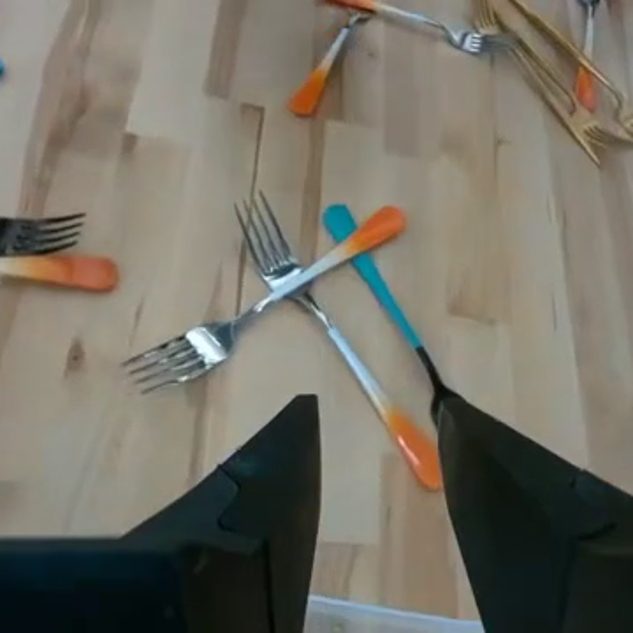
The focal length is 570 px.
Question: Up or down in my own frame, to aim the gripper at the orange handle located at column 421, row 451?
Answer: down

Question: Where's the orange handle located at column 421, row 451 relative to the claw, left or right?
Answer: right

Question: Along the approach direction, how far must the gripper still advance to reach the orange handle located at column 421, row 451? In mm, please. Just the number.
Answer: 184

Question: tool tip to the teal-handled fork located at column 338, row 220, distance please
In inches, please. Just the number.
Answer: 11.0

